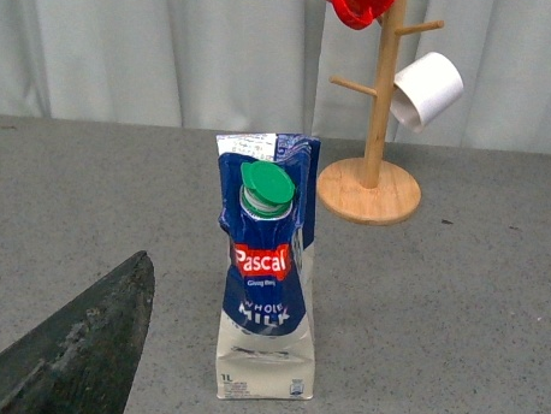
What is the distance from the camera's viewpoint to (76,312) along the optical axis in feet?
0.265

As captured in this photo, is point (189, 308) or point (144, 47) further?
point (144, 47)

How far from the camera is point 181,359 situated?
408 millimetres

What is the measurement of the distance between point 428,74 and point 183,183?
0.322m

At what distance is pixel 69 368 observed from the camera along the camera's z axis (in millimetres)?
73

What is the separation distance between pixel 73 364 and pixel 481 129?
714 millimetres

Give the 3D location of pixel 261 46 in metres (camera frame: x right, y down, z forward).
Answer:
(-0.018, -0.218, 0.645)

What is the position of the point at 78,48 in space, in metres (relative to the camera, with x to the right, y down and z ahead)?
(-0.275, -0.222, 0.679)

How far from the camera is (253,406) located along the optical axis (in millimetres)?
375

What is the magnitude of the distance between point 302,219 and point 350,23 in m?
0.223

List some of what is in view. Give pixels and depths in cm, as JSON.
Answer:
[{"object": "milk", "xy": [268, 271], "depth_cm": 27.6}]

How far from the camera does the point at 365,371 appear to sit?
399 millimetres

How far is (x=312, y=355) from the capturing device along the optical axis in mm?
346

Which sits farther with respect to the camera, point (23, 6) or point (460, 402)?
point (23, 6)

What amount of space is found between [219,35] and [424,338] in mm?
464

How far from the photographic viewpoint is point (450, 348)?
417mm

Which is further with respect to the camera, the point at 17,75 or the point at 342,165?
the point at 17,75

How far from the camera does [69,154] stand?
0.664 meters
